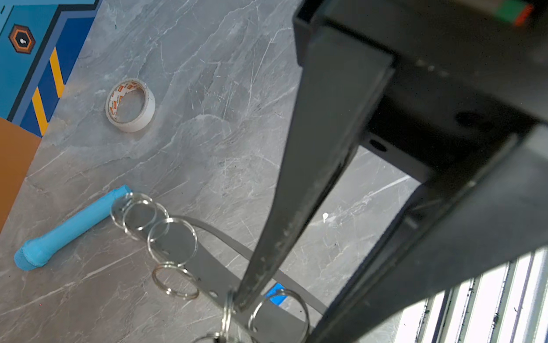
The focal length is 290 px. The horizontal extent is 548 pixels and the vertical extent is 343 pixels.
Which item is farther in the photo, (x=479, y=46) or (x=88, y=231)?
(x=88, y=231)

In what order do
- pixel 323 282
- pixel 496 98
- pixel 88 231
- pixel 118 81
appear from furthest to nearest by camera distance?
pixel 118 81, pixel 88 231, pixel 323 282, pixel 496 98

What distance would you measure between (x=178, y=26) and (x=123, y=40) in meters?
0.124

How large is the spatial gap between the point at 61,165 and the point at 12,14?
9.92 inches

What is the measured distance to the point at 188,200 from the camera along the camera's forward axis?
0.473 metres

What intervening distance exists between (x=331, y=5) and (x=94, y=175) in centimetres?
55.8

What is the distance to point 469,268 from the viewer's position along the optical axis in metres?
0.072

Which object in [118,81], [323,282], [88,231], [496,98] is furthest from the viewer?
[118,81]

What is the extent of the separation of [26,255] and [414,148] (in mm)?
578

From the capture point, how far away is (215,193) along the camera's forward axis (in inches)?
18.55

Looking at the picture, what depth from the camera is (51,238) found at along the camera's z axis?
1.452ft

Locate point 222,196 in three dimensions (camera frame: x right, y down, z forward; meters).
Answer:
(-0.086, 0.038, 0.468)

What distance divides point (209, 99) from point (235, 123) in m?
0.067

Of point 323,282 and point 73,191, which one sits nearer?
point 323,282

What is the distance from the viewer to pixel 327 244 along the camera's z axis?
1.413ft

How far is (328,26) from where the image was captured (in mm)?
80

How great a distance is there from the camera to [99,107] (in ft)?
1.811

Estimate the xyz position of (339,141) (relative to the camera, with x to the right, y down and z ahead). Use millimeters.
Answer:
(15, -7, 79)

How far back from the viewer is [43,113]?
1.789 ft

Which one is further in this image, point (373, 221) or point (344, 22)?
point (373, 221)

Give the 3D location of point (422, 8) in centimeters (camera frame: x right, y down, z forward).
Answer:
(3.1, -3.3, 7.6)

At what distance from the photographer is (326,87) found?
7.9 cm

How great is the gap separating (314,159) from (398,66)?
0.091 feet
